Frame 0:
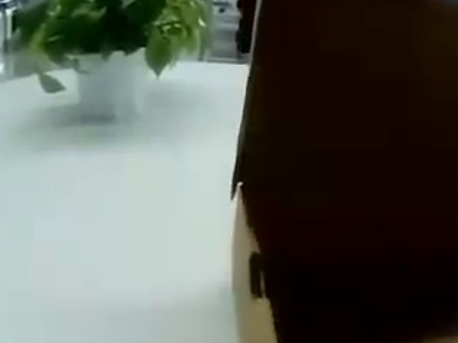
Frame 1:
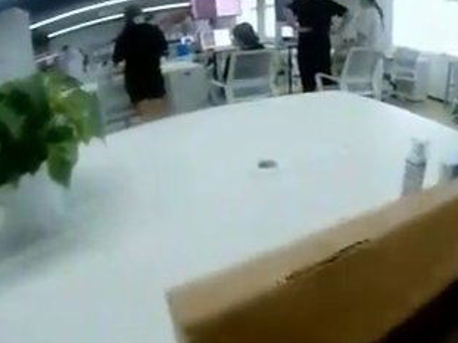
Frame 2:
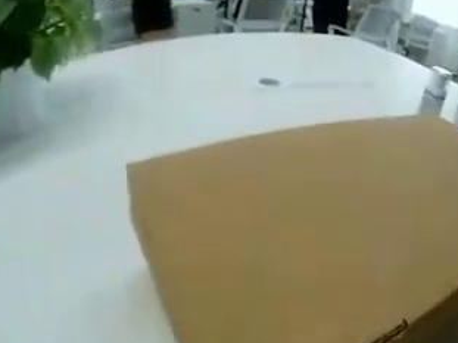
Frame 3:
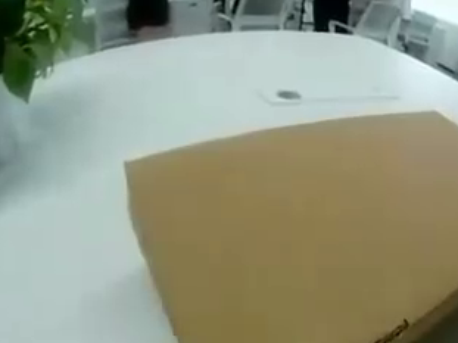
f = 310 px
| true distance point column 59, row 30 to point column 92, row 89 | 20 centimetres |
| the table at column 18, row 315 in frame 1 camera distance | 33 centimetres |
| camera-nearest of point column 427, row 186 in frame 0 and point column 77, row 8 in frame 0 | Point column 427, row 186 in frame 0 |
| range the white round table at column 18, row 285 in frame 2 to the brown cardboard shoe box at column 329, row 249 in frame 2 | 26 centimetres |
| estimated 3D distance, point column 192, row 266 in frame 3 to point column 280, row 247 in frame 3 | 4 centimetres |
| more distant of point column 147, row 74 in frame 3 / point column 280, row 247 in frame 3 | Point column 147, row 74 in frame 3 |
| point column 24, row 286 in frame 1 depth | 39 centimetres |
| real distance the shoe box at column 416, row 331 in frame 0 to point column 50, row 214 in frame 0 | 38 centimetres |
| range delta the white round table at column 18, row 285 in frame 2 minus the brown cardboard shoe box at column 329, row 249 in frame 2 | 10 centimetres |
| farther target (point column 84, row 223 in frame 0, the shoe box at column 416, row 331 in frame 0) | Point column 84, row 223 in frame 0 |
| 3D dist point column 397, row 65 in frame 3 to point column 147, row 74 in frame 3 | 67 centimetres |
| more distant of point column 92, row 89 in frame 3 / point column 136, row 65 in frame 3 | Point column 136, row 65 in frame 3 |
